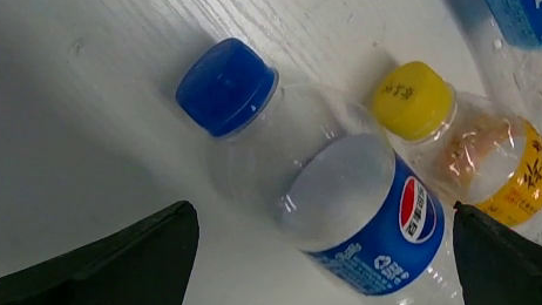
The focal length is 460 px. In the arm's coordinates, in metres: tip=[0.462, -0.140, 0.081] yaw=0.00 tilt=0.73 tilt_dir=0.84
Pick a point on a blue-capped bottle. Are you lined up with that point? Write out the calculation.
Blue-capped bottle: at (303, 156)
Where the gripper would land if it went straight down: (253, 156)
Error right in the picture ≈ 0.023 m
Error up in the picture ≈ -0.003 m
Picture right, in the arm's axes = (cos(yaw), sin(yaw)) = (cos(0.00), sin(0.00)) = (1.000, 0.000)
Picture up, in the arm's axes = (-sin(yaw), cos(yaw)) = (0.000, 1.000)
Move = error right × picture right + error up × picture up = 0.023 × (1.000, 0.000) + (-0.003) × (0.000, 1.000) = (0.023, -0.003) m
New position = tip + move = (0.462, -0.140) + (0.023, -0.003) = (0.485, -0.143) m
Length of the move = √(0.023² + (-0.003)²) = 0.023 m
Lined up (within 0.02 m)? 0.023 ≥ 0.02, so no
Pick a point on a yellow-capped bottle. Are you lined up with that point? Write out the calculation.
Yellow-capped bottle: at (482, 157)
Where the gripper would land if it went straight down: (253, 156)
Error right in the picture ≈ 0.089 m
Error up in the picture ≈ -0.002 m
Picture right, in the arm's axes = (cos(yaw), sin(yaw)) = (cos(0.00), sin(0.00)) = (1.000, 0.000)
Picture up, in the arm's axes = (-sin(yaw), cos(yaw)) = (0.000, 1.000)
Move = error right × picture right + error up × picture up = 0.089 × (1.000, 0.000) + (-0.002) × (0.000, 1.000) = (0.089, -0.002) m
New position = tip + move = (0.462, -0.140) + (0.089, -0.002) = (0.551, -0.142) m
Length of the move = √(0.089² + (-0.002)²) = 0.089 m
Lined up (within 0.02 m)? 0.089 ≥ 0.02, so no
